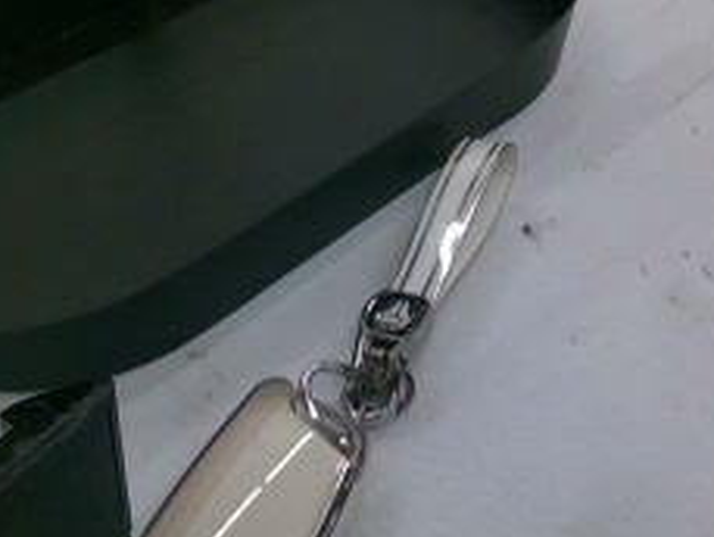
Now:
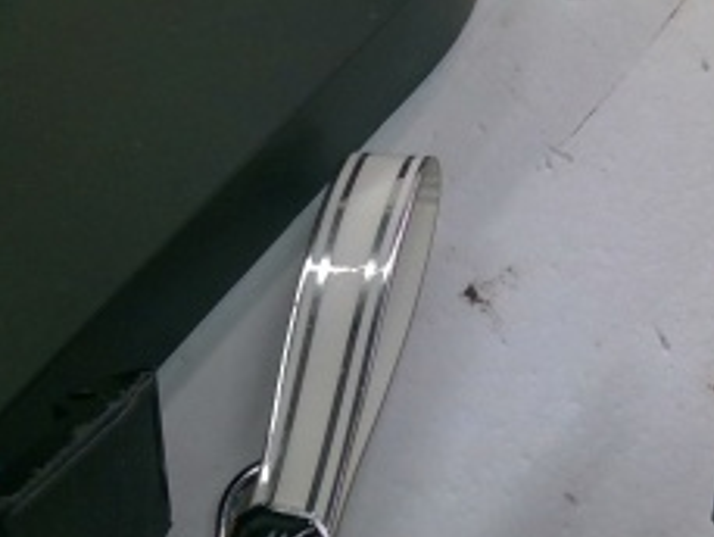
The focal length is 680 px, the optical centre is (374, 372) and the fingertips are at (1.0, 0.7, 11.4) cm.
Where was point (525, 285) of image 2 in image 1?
[561, 229]
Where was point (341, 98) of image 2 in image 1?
[462, 109]
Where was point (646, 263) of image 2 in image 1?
[640, 229]
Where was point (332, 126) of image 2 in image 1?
[454, 125]
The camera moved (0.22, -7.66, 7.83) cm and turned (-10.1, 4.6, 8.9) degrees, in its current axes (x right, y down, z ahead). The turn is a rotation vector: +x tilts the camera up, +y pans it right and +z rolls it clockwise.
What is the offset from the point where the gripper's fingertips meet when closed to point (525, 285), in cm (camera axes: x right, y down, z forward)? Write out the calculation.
Same point in image 1: (561, 229)
Lens distortion: small
Without the rotation = (561, 229) rotated by (10.1, -4.6, -8.9) degrees = (478, 77)
Shift in y = 77 − 285 = -208 px
Pixels from centre = 77 − 372 = -295 px
Depth = (focal length × move down − pixels from centre × move ahead) ÷ shift = (680 × (-7.66) − (-295) × 7.83) ÷ (-208) = (-5208.8 − (-2309.85)) ÷ (-208) = -2898.95 ÷ (-208) = 13.9 cm
Right of the camera = (x − centre x) × depth ÷ focal length = (525 − 374) × 13.9 ÷ 680 = 3.1 cm
Down from the camera = (y − centre y) × depth ÷ focal length = (285 − 372) × 13.9 ÷ 680 = -1.8 cm
Offset = (right, down, depth) − fingertips = (3.1, -1.8, 13.9) − (1.0, 0.7, 11.4) = (2.1, -2.5, 2.5) cm
Between the fingers? no
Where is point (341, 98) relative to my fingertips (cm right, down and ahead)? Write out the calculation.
Same point in image 1: (462, 109)
Lens distortion: small
Without the rotation = (462, 109) rotated by (10.1, -4.6, -8.9) degrees = (357, -46)
Shift in y = -46 − 98 = -144 px
Pixels from centre = -46 − 372 = -418 px
Depth = (focal length × move down − pixels from centre × move ahead) ÷ shift = (680 × (-7.66) − (-418) × 7.83) ÷ (-144) = (-5208.8 − (-3272.94)) ÷ (-144) = -1935.86 ÷ (-144) = 13.4 cm
Right of the camera = (x − centre x) × depth ÷ focal length = (341 − 374) × 13.4 ÷ 680 = -0.7 cm
Down from the camera = (y − centre y) × depth ÷ focal length = (98 − 372) × 13.4 ÷ 680 = -5.4 cm
Offset = (right, down, depth) − fingertips = (-0.7, -5.4, 13.4) − (1.0, 0.7, 11.4) = (-1.7, -6.1, 2.0) cm
Between the fingers? no
